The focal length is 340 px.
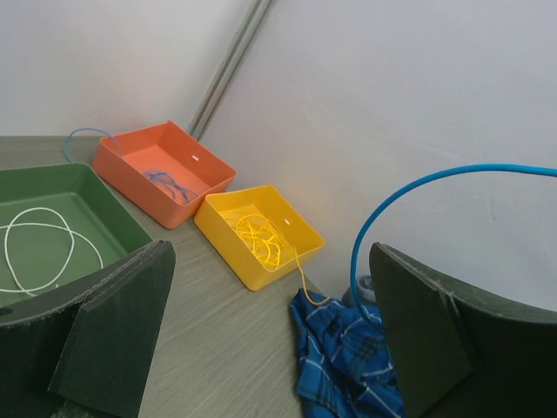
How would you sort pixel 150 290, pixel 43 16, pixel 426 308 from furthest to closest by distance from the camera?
pixel 43 16 > pixel 150 290 > pixel 426 308

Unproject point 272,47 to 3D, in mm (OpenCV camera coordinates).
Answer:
(-13, -339, 707)

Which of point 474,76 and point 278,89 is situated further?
point 278,89

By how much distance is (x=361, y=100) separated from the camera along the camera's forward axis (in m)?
0.634

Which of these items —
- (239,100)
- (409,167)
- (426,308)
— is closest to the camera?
(426,308)

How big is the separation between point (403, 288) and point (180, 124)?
2.538ft

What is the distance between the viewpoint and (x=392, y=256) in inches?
4.87

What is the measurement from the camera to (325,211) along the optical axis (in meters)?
0.707

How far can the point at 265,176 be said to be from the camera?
768mm

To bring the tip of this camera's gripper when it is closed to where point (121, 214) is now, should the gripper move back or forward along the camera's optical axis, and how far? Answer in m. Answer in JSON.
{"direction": "forward", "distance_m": 0.329}

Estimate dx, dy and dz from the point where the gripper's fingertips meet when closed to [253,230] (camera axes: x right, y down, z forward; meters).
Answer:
(-0.049, 0.022, 0.551)

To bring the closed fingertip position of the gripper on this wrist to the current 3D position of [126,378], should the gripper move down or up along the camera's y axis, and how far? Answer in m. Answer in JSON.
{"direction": "down", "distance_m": 0.033}

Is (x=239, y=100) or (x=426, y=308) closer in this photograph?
(x=426, y=308)

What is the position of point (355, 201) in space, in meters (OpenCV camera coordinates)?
(0.150, -0.018, 0.672)

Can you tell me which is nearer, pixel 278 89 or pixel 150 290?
pixel 150 290

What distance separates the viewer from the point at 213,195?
610mm

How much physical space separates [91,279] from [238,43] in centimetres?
72.7

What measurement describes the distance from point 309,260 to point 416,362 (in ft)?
2.104

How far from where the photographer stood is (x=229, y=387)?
428 millimetres

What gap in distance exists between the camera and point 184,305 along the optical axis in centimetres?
48.3

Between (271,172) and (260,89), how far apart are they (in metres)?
0.182

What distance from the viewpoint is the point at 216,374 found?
43.2 centimetres

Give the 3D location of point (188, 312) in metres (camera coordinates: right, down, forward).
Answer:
(-0.127, 0.142, 0.477)

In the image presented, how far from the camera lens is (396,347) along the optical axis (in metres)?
0.119

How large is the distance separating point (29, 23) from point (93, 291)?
1.726 feet

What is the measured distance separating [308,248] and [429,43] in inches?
17.04

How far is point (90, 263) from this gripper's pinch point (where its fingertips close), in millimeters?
388
